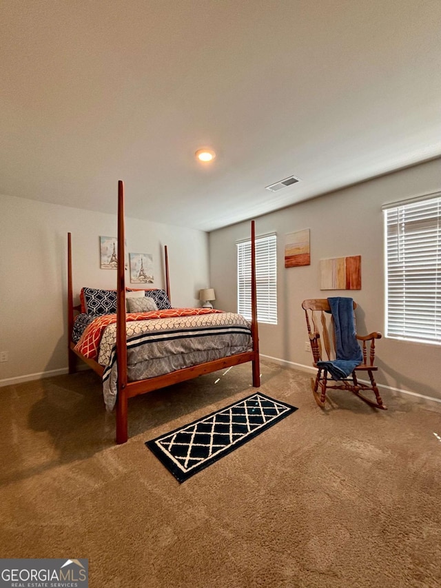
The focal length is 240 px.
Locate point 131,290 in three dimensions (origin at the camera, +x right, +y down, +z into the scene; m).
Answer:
(-1.39, -0.05, 3.73)

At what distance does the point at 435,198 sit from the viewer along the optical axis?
2.35 meters

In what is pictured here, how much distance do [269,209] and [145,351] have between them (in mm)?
2839

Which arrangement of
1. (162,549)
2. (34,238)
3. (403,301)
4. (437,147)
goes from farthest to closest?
(34,238) → (403,301) → (437,147) → (162,549)

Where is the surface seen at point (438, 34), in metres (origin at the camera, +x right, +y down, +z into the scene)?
(1.10, -1.31, 1.21)

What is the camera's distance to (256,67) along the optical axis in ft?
4.54

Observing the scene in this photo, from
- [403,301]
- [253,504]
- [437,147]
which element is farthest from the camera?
[403,301]

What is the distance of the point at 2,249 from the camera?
3000 mm

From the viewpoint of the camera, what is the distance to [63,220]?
3406 millimetres

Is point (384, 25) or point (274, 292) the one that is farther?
point (274, 292)

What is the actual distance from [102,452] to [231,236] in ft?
12.3

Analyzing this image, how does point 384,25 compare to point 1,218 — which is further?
point 1,218

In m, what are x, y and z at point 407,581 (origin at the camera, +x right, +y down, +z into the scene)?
(0.73, 1.11, 0.93)

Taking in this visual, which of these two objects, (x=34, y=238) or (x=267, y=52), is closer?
(x=267, y=52)

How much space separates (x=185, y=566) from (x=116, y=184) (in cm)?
318

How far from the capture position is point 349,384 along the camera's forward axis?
2.55m

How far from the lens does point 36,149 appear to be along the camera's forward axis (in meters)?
2.09

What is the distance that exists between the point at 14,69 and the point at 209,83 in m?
1.10

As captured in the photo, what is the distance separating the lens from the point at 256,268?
4117 mm

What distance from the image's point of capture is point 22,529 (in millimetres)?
1146

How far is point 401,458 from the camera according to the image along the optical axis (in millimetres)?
1605

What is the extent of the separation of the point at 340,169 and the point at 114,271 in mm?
3385

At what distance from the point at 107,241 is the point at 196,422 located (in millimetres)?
2999
